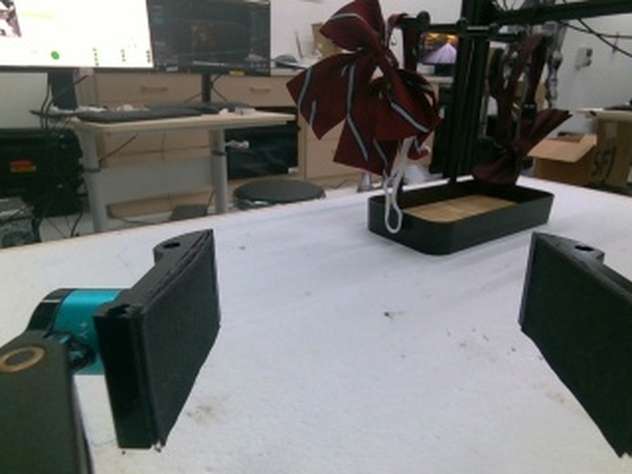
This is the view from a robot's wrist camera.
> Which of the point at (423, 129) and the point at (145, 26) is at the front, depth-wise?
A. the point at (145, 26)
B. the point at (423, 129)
B. the point at (423, 129)
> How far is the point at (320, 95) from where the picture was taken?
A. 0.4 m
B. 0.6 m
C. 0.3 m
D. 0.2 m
A. 0.4 m
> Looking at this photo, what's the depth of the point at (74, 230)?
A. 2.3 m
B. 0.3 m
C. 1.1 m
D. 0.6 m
A. 2.3 m
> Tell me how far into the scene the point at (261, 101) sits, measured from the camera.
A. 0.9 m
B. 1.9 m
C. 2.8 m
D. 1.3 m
C. 2.8 m
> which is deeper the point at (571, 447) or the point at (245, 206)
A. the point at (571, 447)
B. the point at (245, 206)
B. the point at (245, 206)
